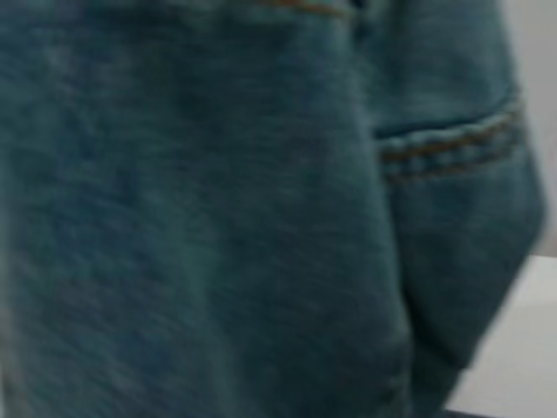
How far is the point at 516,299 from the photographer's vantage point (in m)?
0.319

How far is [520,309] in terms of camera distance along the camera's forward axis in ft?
1.011

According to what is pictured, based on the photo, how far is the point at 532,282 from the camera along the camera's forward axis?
13.04 inches

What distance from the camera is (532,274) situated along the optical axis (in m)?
0.340

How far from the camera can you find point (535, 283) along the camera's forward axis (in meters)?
0.329
